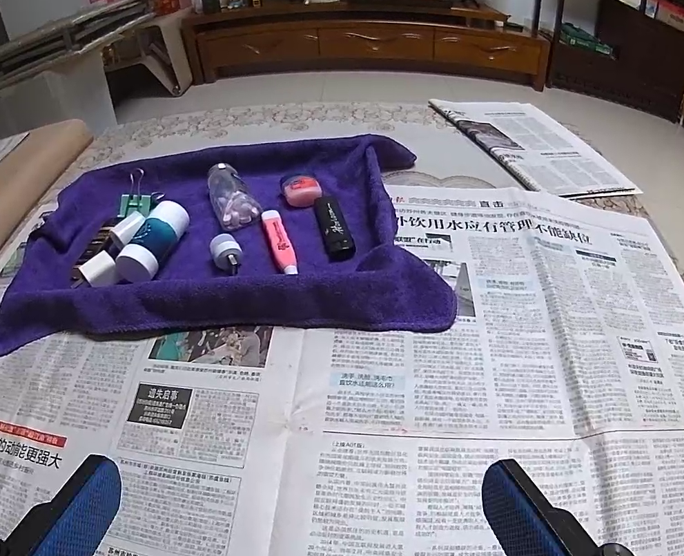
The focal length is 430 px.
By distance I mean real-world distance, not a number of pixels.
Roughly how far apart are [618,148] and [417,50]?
1046mm

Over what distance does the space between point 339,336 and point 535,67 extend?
220.8 cm

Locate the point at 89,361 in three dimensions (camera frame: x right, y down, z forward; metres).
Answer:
(-0.193, 0.059, 0.280)

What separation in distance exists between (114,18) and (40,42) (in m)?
0.350

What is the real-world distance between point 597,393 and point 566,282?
0.109m

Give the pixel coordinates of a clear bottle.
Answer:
(234, 197)

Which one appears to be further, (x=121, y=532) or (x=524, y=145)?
(x=524, y=145)

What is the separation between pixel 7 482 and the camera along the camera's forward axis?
204 mm

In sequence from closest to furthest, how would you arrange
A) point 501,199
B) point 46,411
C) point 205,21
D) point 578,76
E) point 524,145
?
point 46,411
point 501,199
point 524,145
point 205,21
point 578,76

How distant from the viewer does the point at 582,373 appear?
0.266 metres

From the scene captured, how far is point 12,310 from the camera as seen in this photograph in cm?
28.6

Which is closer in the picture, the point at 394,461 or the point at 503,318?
the point at 394,461

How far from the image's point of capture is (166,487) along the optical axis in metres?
0.215

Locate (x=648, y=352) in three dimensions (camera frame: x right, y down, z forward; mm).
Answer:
(253, 49, 279)

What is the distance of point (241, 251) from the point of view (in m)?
0.335

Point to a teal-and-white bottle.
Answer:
(157, 234)

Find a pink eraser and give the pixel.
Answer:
[303,189]

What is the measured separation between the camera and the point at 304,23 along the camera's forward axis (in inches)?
71.47

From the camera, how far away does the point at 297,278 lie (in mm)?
286

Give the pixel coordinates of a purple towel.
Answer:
[226, 303]

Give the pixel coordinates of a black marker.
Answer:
[334, 227]

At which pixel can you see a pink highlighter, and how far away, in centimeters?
(279, 241), 34.7 centimeters

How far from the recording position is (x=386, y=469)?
8.94 inches
